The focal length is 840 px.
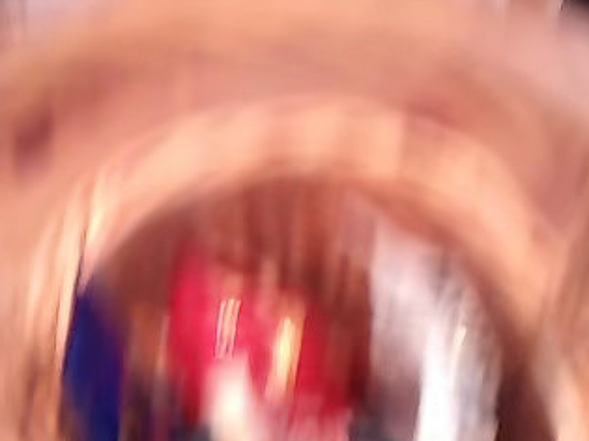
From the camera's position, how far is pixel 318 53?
505 millimetres

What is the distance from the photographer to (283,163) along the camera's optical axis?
0.342 m

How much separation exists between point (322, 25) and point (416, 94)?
8.1 cm

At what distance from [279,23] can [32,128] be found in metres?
0.162

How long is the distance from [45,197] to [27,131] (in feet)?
0.171

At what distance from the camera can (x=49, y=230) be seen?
41.9 cm

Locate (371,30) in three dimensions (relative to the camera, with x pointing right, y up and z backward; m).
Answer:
(0.046, 0.113, -0.517)

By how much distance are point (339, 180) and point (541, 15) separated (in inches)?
9.49

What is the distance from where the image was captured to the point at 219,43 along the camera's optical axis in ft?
1.678

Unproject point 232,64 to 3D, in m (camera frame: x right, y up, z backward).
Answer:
(-0.036, 0.091, -0.498)

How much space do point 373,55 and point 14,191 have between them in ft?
0.716

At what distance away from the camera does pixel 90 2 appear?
1.772 feet

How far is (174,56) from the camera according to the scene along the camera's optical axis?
0.504 metres

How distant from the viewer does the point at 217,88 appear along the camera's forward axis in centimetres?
48.5

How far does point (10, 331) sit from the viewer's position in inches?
14.95

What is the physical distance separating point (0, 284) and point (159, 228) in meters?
0.111

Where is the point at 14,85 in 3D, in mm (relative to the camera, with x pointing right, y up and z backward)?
(-163, 79, -490)

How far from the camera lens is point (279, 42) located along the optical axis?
0.512 meters
